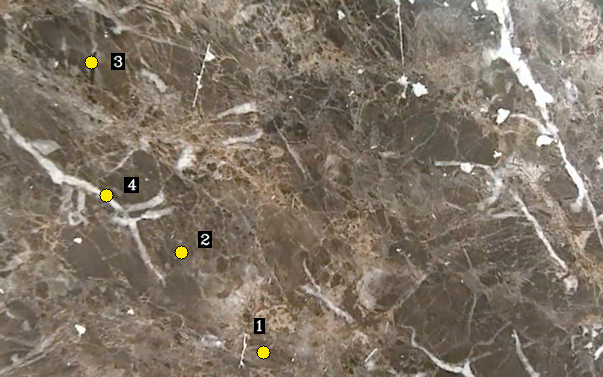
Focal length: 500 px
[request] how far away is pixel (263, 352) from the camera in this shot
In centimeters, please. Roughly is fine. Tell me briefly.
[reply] Approximately 35 cm.
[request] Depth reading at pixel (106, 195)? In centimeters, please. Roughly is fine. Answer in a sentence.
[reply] That's 29 cm.
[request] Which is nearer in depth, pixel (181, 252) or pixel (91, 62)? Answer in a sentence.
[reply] Pixel (91, 62) is closer to the camera.
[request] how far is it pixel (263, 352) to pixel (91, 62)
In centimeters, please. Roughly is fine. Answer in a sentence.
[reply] It comes to 21 cm.
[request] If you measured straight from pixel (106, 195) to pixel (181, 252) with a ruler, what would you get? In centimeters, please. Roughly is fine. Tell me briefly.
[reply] About 6 cm apart.
